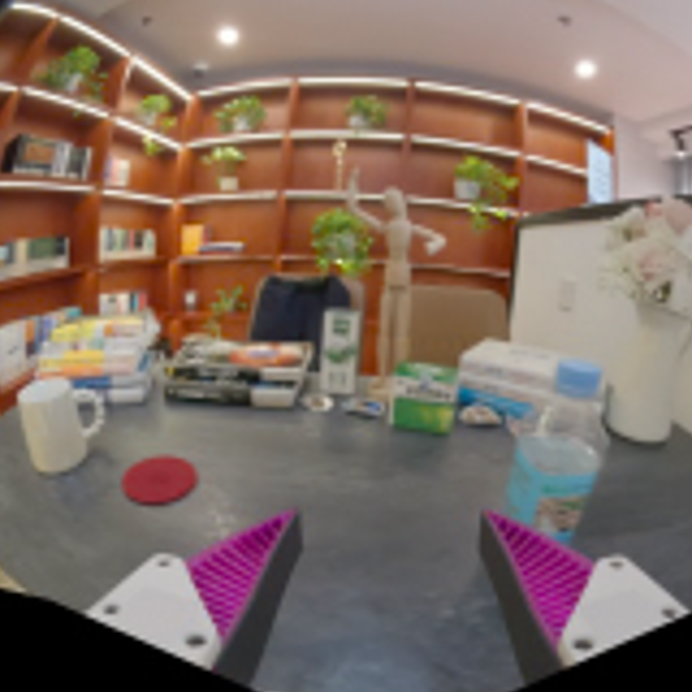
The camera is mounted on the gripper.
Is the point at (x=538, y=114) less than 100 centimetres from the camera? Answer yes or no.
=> no
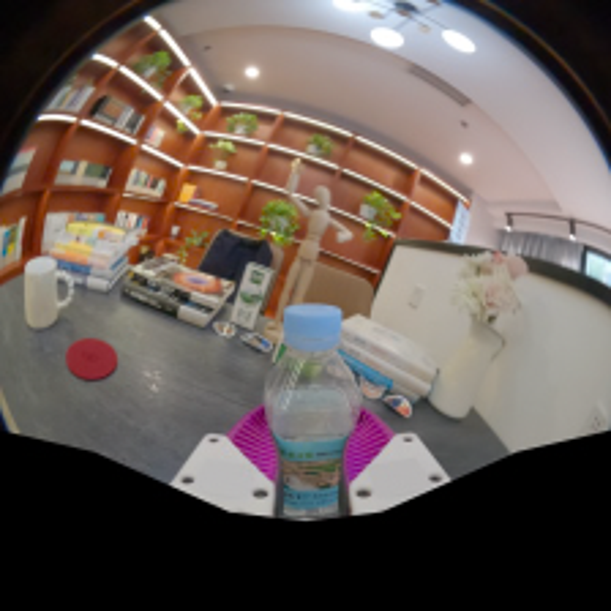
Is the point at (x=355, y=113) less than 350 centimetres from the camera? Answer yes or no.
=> yes
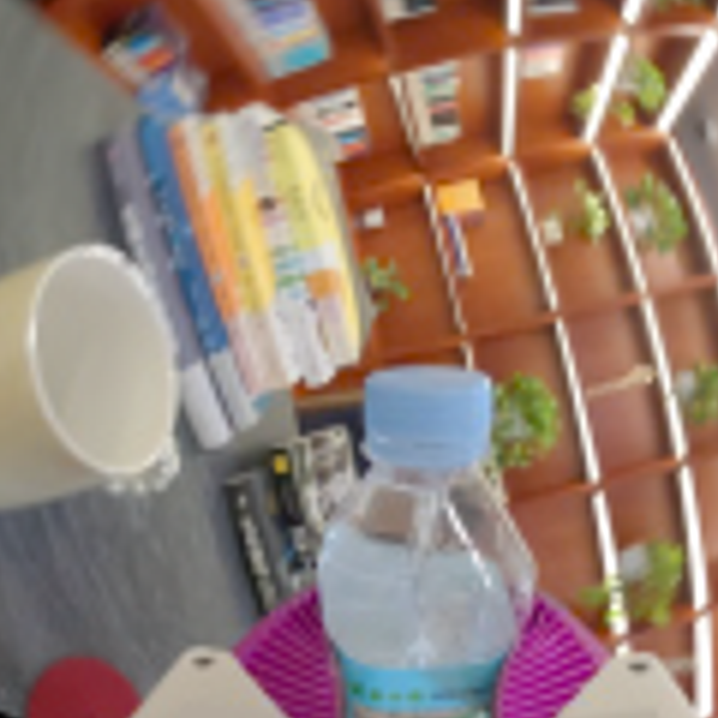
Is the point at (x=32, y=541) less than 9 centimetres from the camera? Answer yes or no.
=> no
